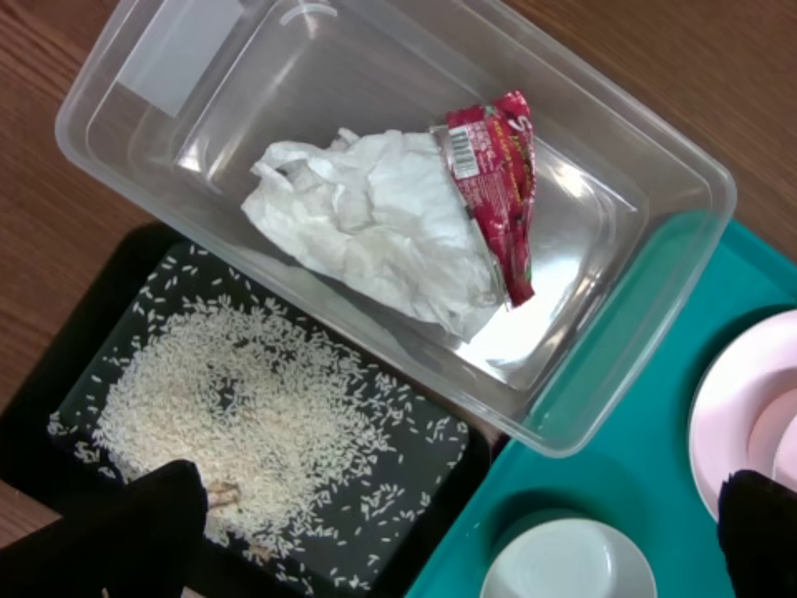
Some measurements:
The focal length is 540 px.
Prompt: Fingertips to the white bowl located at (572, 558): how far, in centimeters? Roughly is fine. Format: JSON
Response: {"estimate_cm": 35}

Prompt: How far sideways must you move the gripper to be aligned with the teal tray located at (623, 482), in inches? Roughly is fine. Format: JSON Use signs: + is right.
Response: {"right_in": 5}

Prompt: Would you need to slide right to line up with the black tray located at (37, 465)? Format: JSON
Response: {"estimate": false}

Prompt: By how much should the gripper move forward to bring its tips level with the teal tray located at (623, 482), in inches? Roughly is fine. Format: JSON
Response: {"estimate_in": 9}

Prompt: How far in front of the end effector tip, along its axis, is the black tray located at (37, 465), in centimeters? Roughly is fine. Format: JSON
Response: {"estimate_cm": 20}

